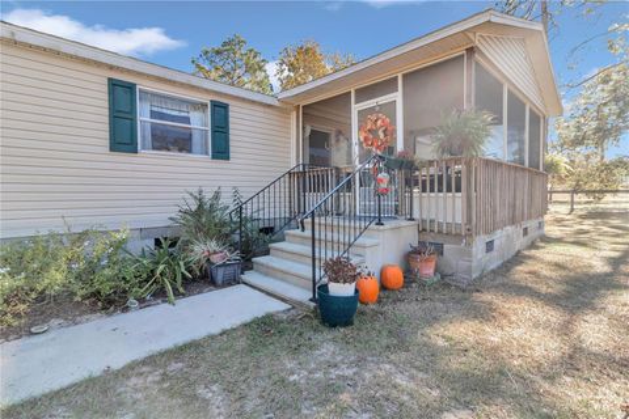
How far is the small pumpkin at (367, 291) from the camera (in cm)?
343.2
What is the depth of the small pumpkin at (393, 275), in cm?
387.3
